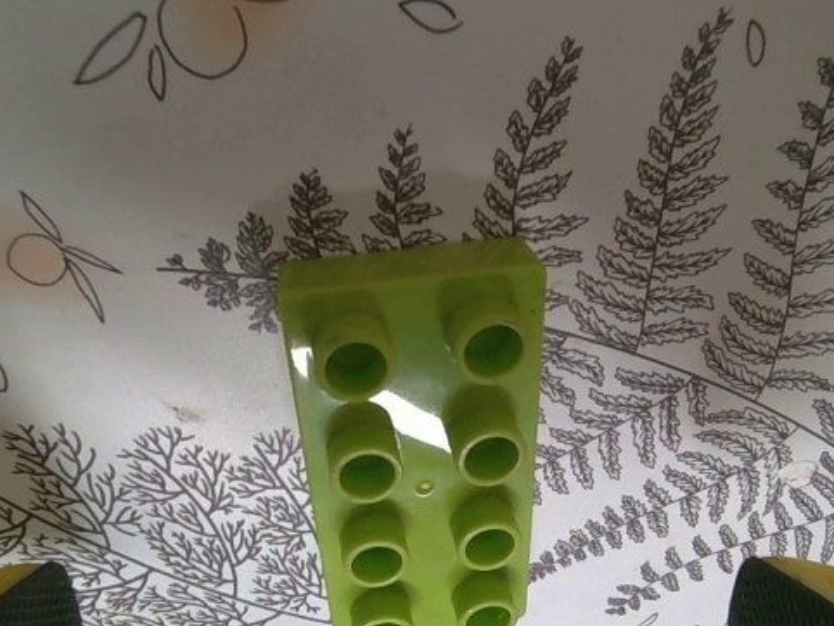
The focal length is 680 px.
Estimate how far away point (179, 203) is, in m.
0.08
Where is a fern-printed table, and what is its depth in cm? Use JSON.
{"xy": [90, 137], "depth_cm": 7.4}
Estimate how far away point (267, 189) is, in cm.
7.9
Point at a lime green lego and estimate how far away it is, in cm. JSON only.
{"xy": [416, 450], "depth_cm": 9.1}
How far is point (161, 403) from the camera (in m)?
0.09
